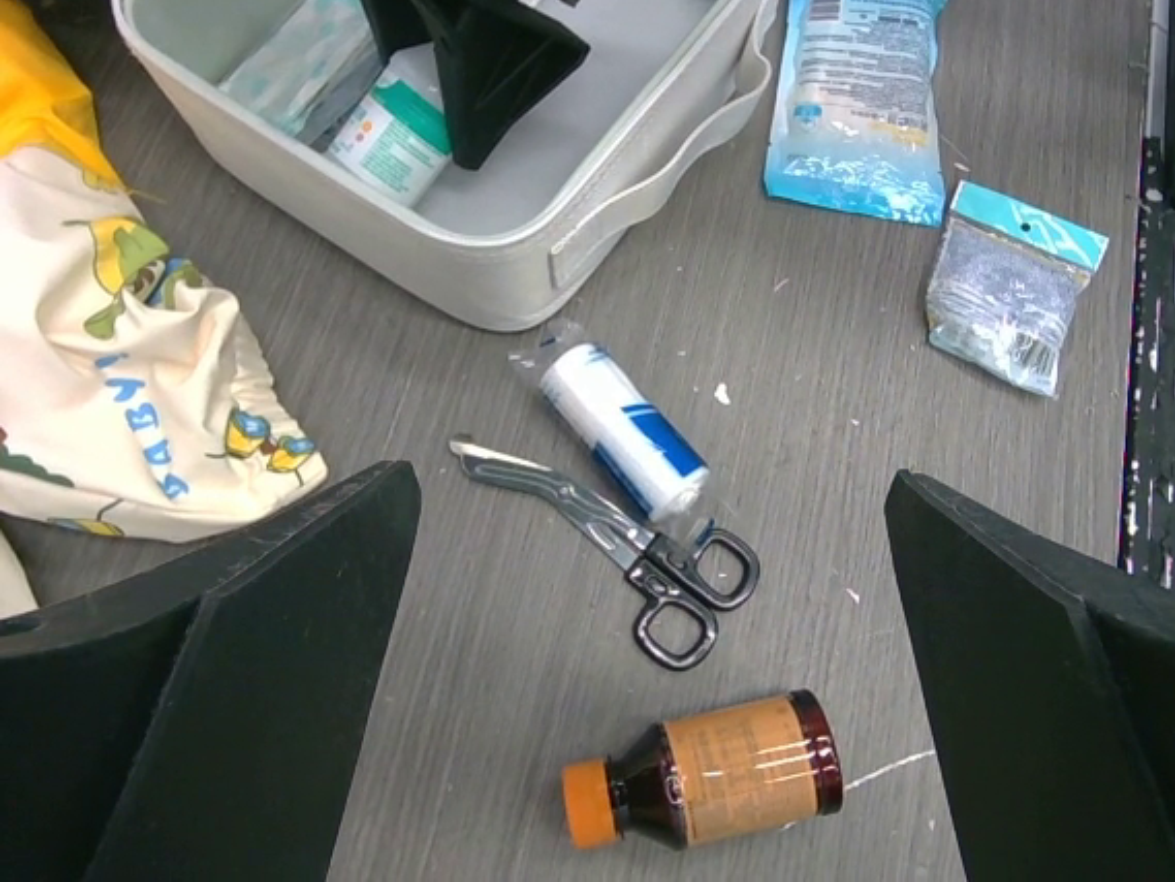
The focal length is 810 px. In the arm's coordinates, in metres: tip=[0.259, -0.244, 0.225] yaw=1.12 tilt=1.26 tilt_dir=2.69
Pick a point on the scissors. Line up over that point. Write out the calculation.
Scissors: at (653, 562)
Where the gripper would land: (645, 609)
Offset right in the image: about 0.003 m
Offset up in the image: about 0.019 m
Image right, in the arm's axes = (cos(yaw), sin(yaw)) = (cos(1.12), sin(1.12)) = (0.436, 0.900)
Image up, in the arm's axes = (-sin(yaw), cos(yaw)) = (-0.900, 0.436)
Move = offset right * image right + offset up * image up = 0.003 * (0.436, 0.900) + 0.019 * (-0.900, 0.436) = (-0.016, 0.011) m
Target = tip + move = (0.259, -0.244) + (-0.016, 0.011) = (0.243, -0.233) m
Length of the move = sqrt((-0.016)^2 + 0.011^2) = 0.019 m
Lined up already (within 0.02 m)? 0.019 < 0.02, so yes
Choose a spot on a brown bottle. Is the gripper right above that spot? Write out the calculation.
Brown bottle: at (740, 769)
Where the gripper would land: (645, 609)
Offset right in the image: about 0.034 m
Offset up in the image: about -0.059 m
Image right, in the arm's axes = (cos(yaw), sin(yaw)) = (cos(1.12), sin(1.12)) = (0.436, 0.900)
Image up, in the arm's axes = (-sin(yaw), cos(yaw)) = (-0.900, 0.436)
Move = offset right * image right + offset up * image up = 0.034 * (0.436, 0.900) + (-0.059) * (-0.900, 0.436) = (0.068, 0.005) m
Target = tip + move = (0.259, -0.244) + (0.068, 0.005) = (0.327, -0.239) m
Length of the move = sqrt(0.068^2 + 0.005^2) = 0.068 m
Lined up (within 0.02 m)? 0.068 >= 0.02, so no
